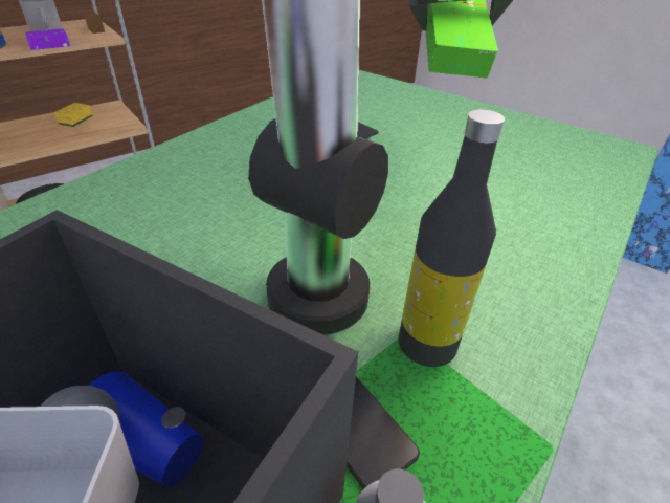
What is the distance between the camera and the surface at (93, 392)? Answer in centimeters. Round it. Spell it out.
Answer:
Thirty-seven centimetres.
how far is it the bottle at (451, 250) to the box at (460, 39)
Answer in centimeters. Round it. Spell it out.
Answer:
Thirty-four centimetres.
Which one is more distant from the lens: the bottle at (451, 250) or the box at (460, 39)?
Answer:
The box.
What's the camera depth reading for the coin at (173, 417)? Answer in centimeters. Round it. Spell it out.
Answer:
Forty-one centimetres.
How far would I have to move to get from the surface at (148, 399) to the coin at (173, 417) in a straight line? Answer in centimeters. Round it. Spell it out.
Answer:
Four centimetres.
Determine the distance from the surface at (407, 367) to the surface at (204, 316). Answer in centimeters. Round it. Spell it out.
Answer:
Twenty-nine centimetres.
depth from camera for the surface at (148, 399)
Answer in centimeters. Round it. Spell it out.
Answer:
Forty-three centimetres.
How much greater is the camera distance to the surface at (662, 429) than to the surface at (213, 484)? Answer in centimeters. Round it. Spell it out.
Answer:
One hundred seven centimetres.
